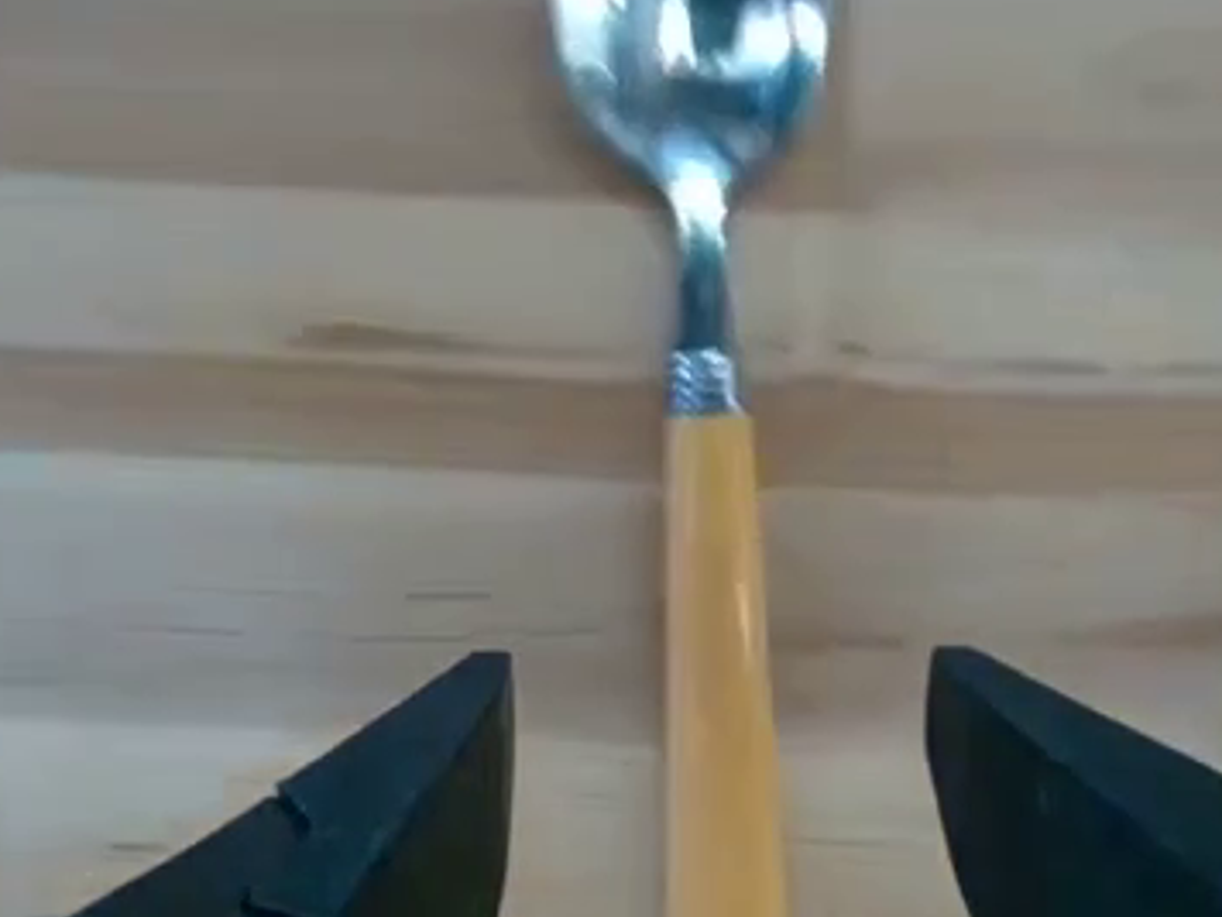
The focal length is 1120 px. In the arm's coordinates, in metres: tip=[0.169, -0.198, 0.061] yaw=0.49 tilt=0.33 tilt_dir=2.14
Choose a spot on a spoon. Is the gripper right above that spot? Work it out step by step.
Spoon: at (691, 400)
Where the gripper would land: (701, 609)
Error right in the image ≈ -0.001 m
Error up in the image ≈ 0.034 m
Image right, in the arm's axes = (cos(yaw), sin(yaw)) = (cos(0.49), sin(0.49)) = (0.882, 0.471)
Image up, in the arm's axes = (-sin(yaw), cos(yaw)) = (-0.471, 0.882)
Move = error right × image right + error up × image up = -0.001 × (0.882, 0.471) + 0.034 × (-0.471, 0.882) = (-0.017, 0.030) m
Goal = tip + move = (0.169, -0.198) + (-0.017, 0.030) = (0.152, -0.168) m
Distance to move = √((-0.017)² + 0.030²) = 0.034 m
Lined up (within 0.02 m)? 0.034 ≥ 0.02, so no
